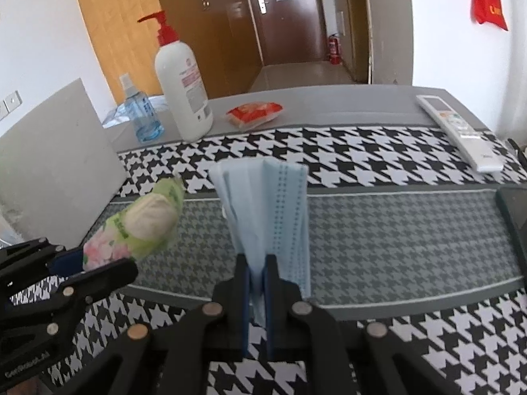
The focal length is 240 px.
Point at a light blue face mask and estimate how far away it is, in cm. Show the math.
Pixel: (262, 194)
Opposite edges: (233, 245), (307, 221)
Span in the image = sqrt((307 - 233)^2 + (245 - 221)^2) = 78 px
Actual span ≈ 3.8 cm
Depth = focal length * actual span / span in the image = 240 * 3.8 / 78 = 11.7 cm
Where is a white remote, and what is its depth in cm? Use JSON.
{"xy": [434, 108], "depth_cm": 26.4}
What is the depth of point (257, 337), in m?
0.14
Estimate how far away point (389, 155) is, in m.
0.24
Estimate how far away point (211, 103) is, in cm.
44.7
